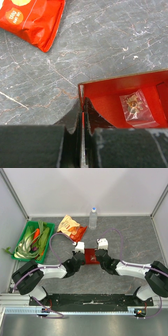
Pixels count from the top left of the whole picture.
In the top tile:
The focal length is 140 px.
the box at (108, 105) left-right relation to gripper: Right.
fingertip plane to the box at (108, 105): 3.2 centimeters.
